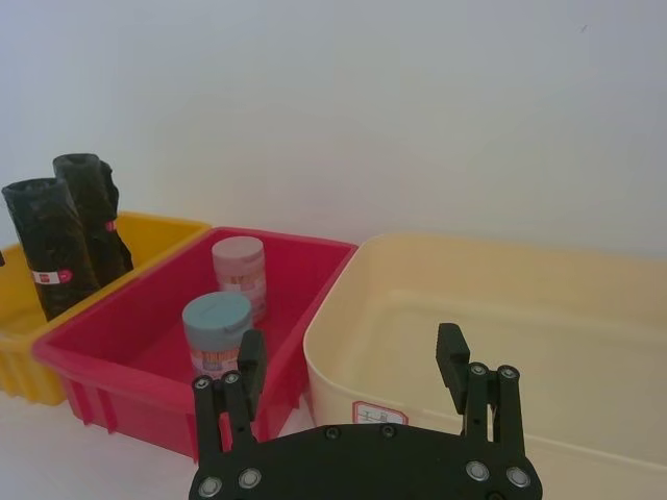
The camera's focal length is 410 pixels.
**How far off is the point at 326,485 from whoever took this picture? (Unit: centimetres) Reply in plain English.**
Depth: 9.9 centimetres.

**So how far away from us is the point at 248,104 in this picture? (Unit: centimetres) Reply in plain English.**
49.1 centimetres, roughly.

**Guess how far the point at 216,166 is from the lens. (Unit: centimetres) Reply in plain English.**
About 55.1 centimetres from the camera.

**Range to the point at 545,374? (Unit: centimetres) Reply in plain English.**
About 35.8 centimetres from the camera.

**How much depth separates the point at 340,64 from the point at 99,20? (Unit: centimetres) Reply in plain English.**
My estimate is 9.0 centimetres.

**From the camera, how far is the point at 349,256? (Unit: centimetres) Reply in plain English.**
40.8 centimetres.

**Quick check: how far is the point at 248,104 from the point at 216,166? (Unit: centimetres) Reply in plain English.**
About 10.2 centimetres.

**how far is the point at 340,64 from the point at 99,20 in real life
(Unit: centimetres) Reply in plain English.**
Best guess: 33.2 centimetres.

